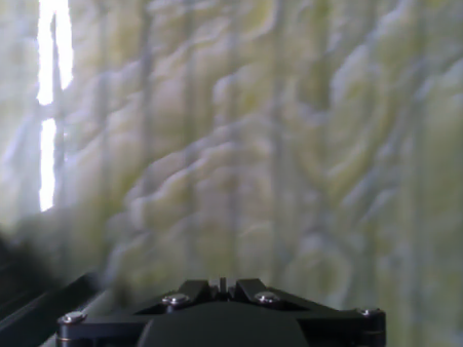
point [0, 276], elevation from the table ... 6.4 cm.
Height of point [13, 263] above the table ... 4.2 cm.
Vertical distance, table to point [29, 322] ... 10.3 cm.
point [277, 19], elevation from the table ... 0.0 cm.
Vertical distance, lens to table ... 41.3 cm.
